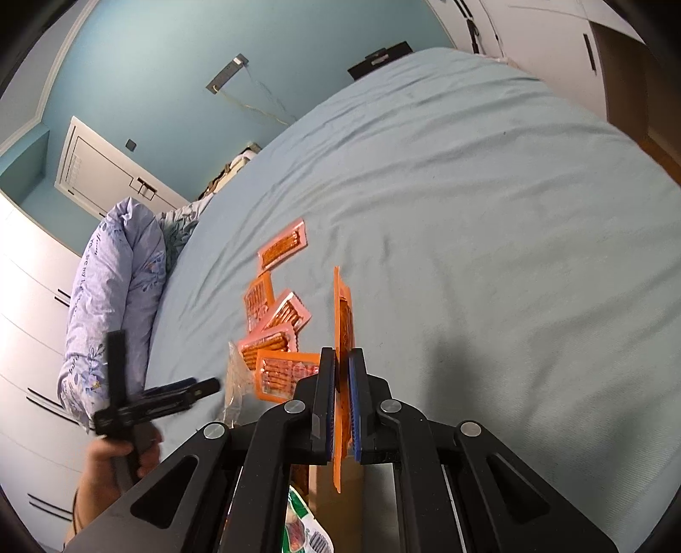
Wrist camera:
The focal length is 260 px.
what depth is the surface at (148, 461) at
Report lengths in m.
0.178 meters.
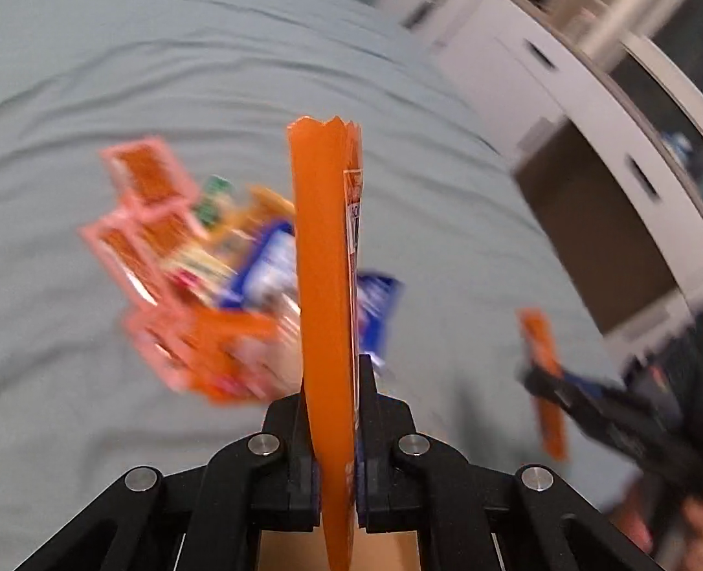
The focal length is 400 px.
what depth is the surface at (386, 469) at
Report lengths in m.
0.077 meters.
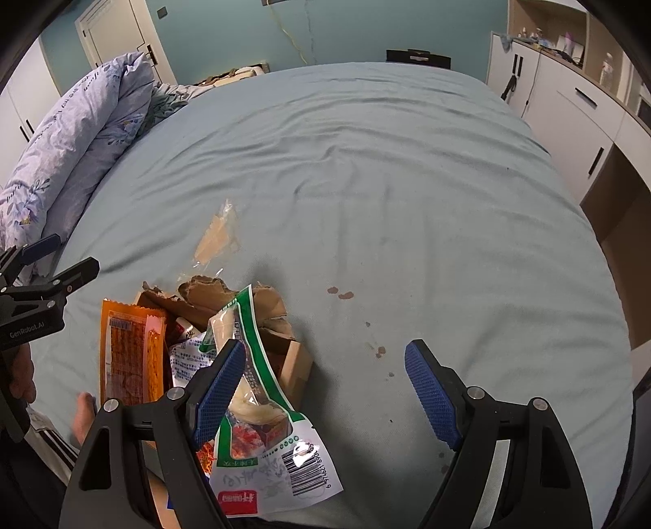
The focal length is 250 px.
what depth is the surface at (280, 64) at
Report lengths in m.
1.272 meters.
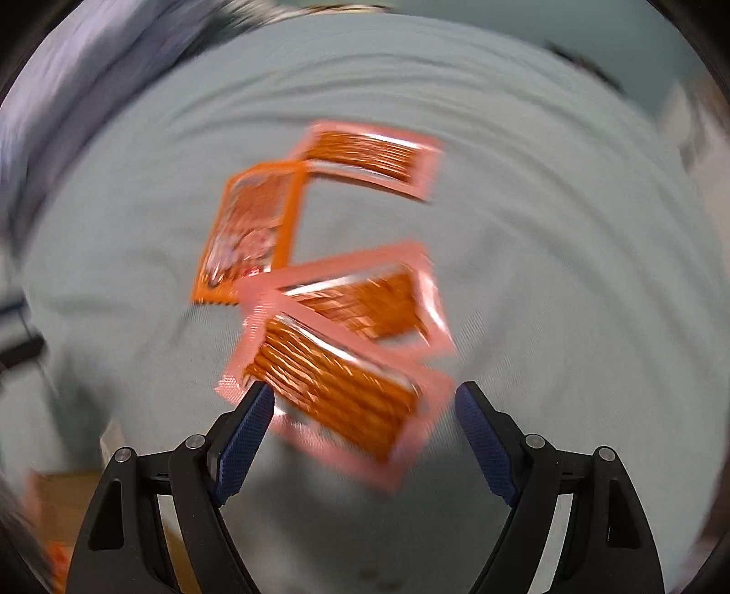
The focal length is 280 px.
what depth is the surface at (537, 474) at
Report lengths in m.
0.058 meters.
